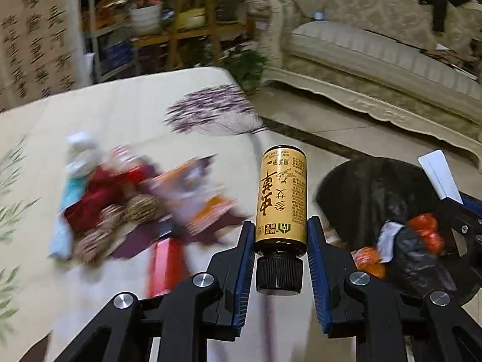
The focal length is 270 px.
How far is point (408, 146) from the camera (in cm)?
145.5
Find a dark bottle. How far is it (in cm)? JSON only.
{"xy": [280, 221], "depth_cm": 11.1}
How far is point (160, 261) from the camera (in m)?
0.15
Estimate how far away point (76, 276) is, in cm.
13.9
